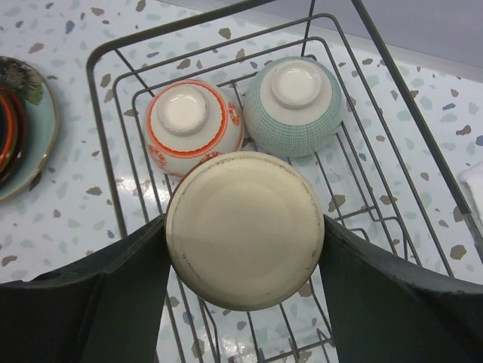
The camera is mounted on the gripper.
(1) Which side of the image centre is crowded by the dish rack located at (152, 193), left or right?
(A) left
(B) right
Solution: A
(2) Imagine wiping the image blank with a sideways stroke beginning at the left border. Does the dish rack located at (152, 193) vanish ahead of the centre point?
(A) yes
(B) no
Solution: A
